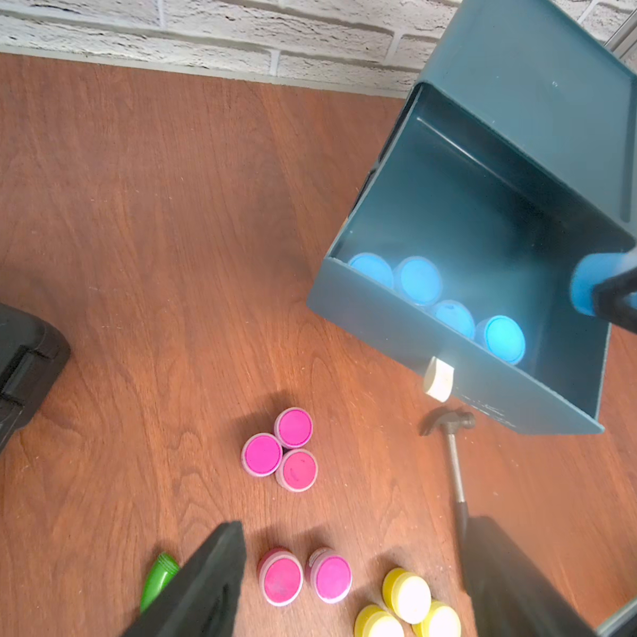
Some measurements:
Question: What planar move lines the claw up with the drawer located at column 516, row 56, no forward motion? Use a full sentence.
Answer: Before approaching the drawer, the arm must first move 12.0 cm right and 13.7 cm up.

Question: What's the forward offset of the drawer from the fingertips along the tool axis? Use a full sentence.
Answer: Along where the gripper points, the separation between its tips and the drawer is 26.6 cm.

